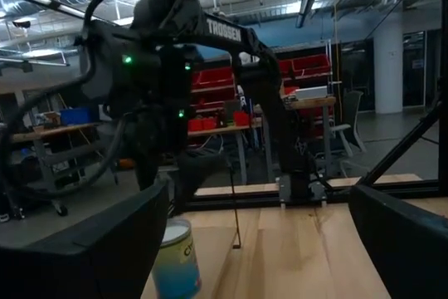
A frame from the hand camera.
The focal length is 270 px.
For alignment with the can, would you move the gripper left or right?
Left.
In the direction the gripper is pointing, how far off is the can?
Approximately 18.9 cm.
